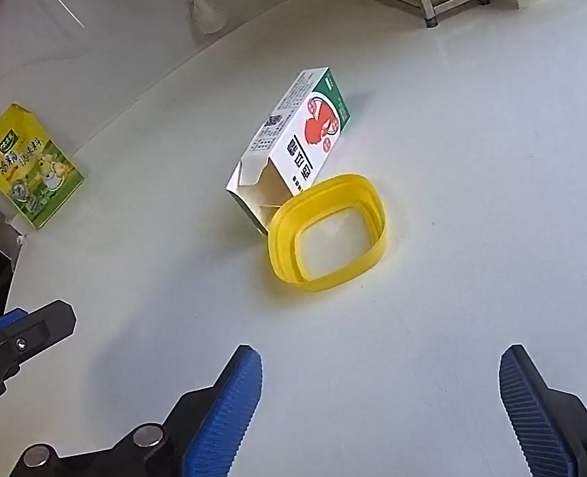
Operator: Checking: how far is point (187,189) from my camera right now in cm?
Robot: 38.4 centimeters.
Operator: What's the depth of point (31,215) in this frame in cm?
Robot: 57.8 centimeters.
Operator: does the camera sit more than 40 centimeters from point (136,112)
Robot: Yes.
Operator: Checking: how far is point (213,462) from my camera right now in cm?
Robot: 8.2 centimeters.
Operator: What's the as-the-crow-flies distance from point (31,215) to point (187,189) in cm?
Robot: 38.6 centimeters.
